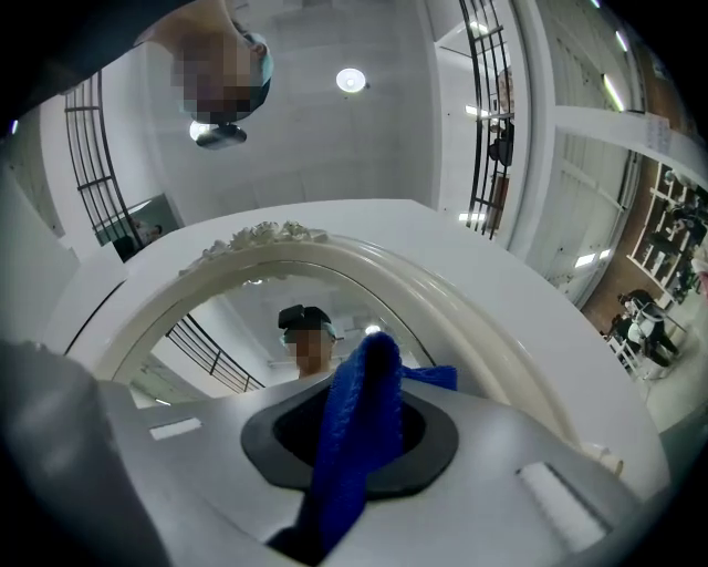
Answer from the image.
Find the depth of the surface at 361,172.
328 centimetres

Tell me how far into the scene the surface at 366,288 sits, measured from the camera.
19 centimetres

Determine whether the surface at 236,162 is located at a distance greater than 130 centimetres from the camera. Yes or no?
yes

